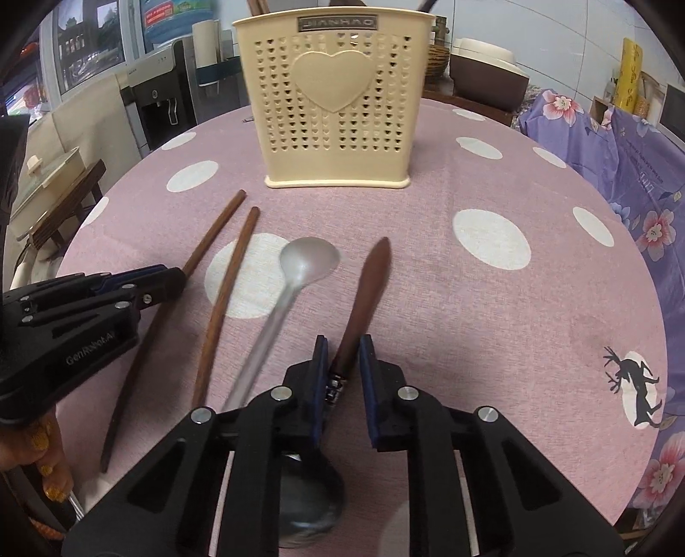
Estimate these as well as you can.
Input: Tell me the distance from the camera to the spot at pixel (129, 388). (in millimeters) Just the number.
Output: 107
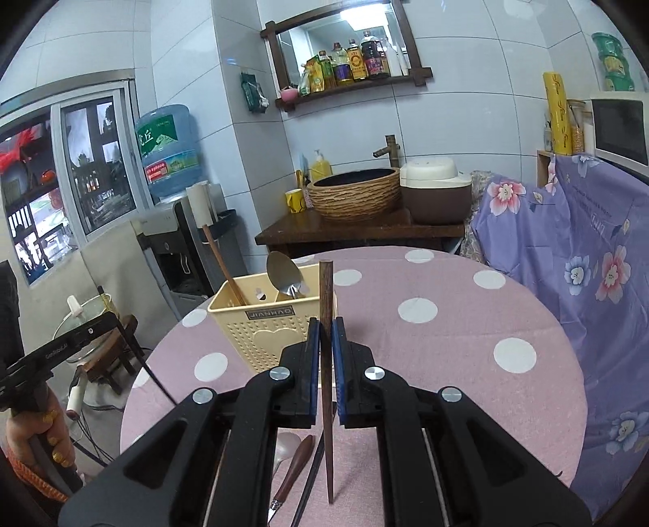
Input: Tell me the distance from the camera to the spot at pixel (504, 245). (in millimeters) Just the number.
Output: 593
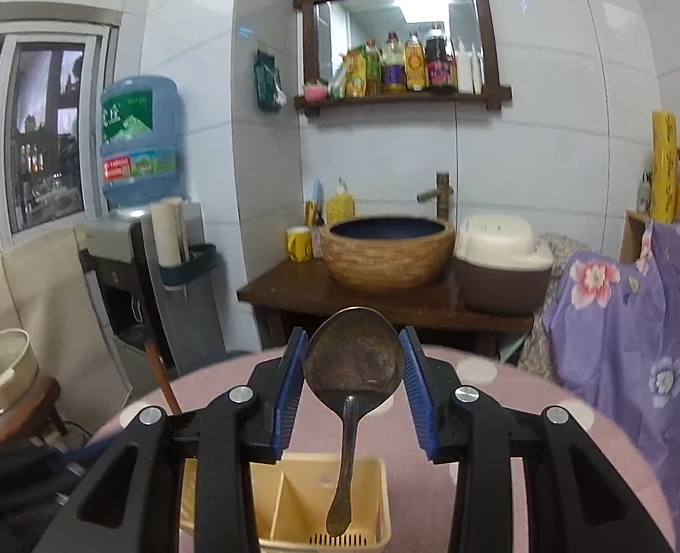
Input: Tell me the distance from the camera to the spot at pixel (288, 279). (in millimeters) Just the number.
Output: 935
